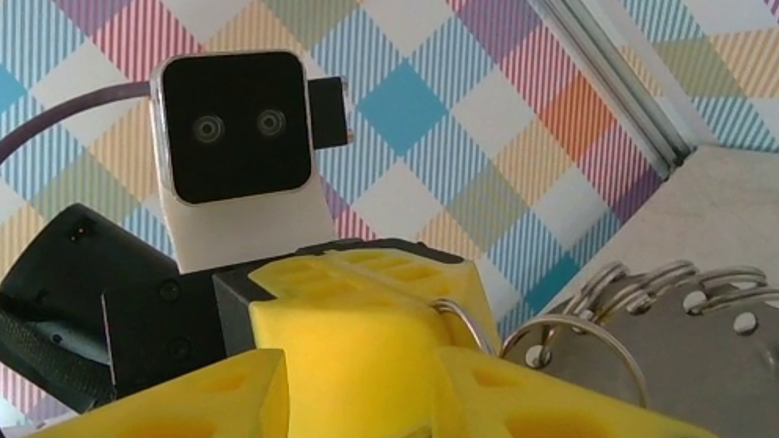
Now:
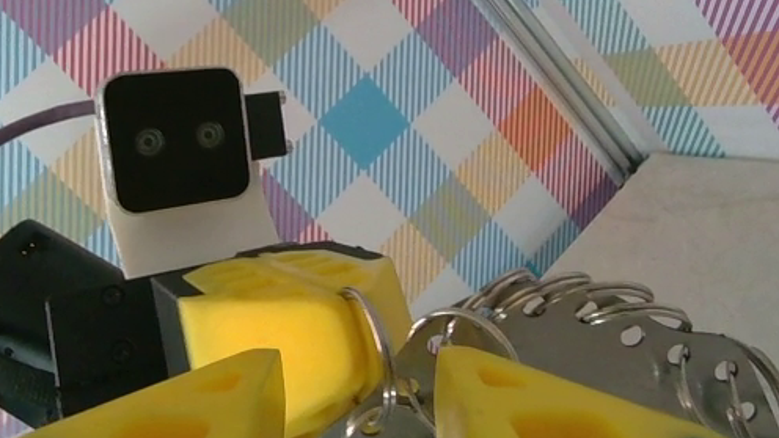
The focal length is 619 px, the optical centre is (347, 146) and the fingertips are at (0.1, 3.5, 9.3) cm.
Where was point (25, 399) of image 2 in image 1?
[74, 389]
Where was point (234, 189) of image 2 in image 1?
[295, 180]
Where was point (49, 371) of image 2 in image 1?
[100, 362]
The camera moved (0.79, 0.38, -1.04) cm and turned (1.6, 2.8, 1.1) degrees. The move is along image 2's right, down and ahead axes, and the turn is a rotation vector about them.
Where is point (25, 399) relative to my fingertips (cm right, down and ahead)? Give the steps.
In image 1: (74, 389)
Lens distortion: small
Without the rotation = (74, 389) rotated by (-1.6, -2.8, -1.1) degrees = (39, 421)
Disparity in y = 421 − 399 = 22 px
Pixels from centre = 421 − 146 = 275 px
Depth = (focal length × move down − pixels from centre × move ahead) / disparity = (619 × 0.38 − 275 × (-1.04)) / 22 = (235.22 − (-286)) / 22 = 521.22 / 22 = 23.7 cm
Right of the camera ≈ -12.5 cm
Down from the camera ≈ 9.8 cm
Offset = (right, down, depth) − fingertips = (-12.5, 9.8, 23.7) − (0.1, 3.5, 9.3) = (-12.6, 6.3, 14.4) cm
Would the fingertips close on that exact spot? no
